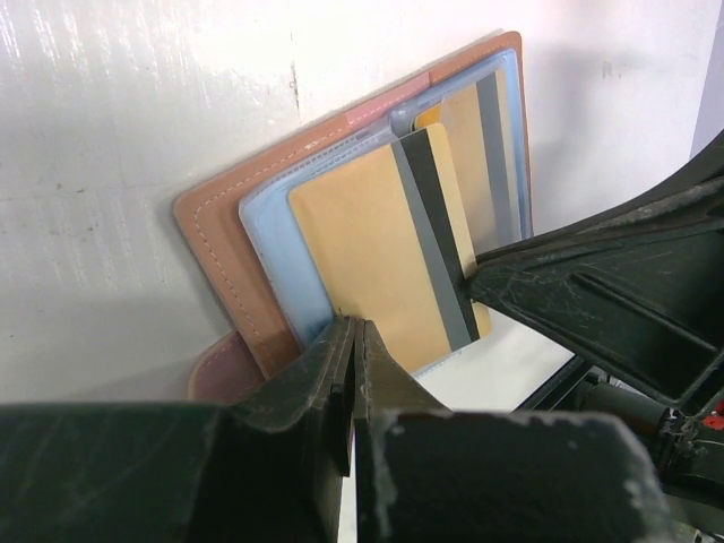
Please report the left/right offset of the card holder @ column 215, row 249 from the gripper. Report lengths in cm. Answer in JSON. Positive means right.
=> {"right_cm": -3}
